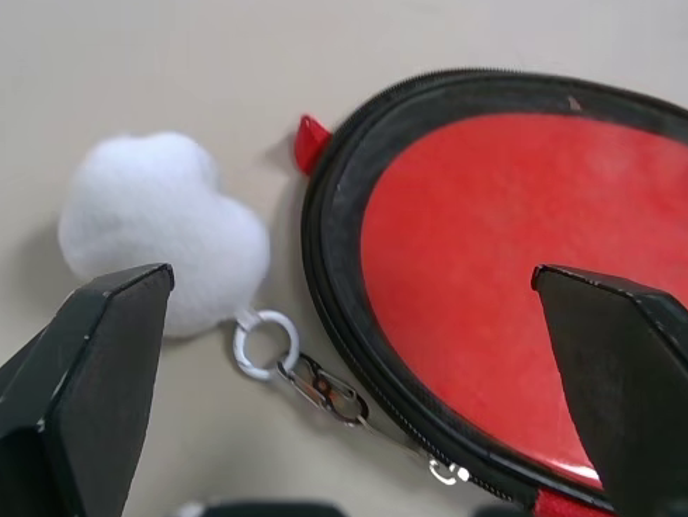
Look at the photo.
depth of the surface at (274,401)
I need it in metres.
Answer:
Approximately 0.163 metres.
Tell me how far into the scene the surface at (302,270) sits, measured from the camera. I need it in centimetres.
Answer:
About 18.9 centimetres from the camera.
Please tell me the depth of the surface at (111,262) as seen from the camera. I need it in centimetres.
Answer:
Somewhere near 14.4 centimetres.
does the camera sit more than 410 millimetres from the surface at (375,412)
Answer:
no
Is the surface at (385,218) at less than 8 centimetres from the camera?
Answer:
no
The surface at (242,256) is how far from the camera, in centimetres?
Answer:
The depth is 16.3 centimetres.
